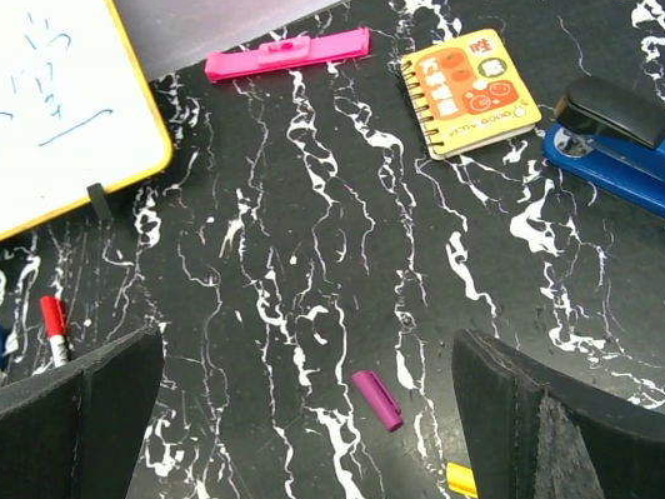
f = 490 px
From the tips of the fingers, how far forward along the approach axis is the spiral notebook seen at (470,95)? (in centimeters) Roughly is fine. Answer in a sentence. Along the gripper's pointing direction, the spiral notebook seen at (470,95) lies ahead of the fingertips by 26 cm.
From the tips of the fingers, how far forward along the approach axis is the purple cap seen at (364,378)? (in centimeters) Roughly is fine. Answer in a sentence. Along the gripper's pointing direction, the purple cap seen at (364,378) lies ahead of the fingertips by 7 cm.
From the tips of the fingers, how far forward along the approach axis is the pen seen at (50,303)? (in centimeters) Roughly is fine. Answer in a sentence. Along the gripper's pointing direction, the pen seen at (50,303) lies ahead of the fingertips by 18 cm.
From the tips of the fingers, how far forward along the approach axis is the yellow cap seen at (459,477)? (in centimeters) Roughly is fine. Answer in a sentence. Along the gripper's pointing direction, the yellow cap seen at (459,477) lies ahead of the fingertips by 1 cm.
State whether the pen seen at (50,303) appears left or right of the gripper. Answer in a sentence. To center on the pen seen at (50,303), the arm must translate left.
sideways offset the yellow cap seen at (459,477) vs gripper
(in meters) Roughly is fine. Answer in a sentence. The TCP must translate sideways to align with the yellow cap seen at (459,477), by 0.08 m right.
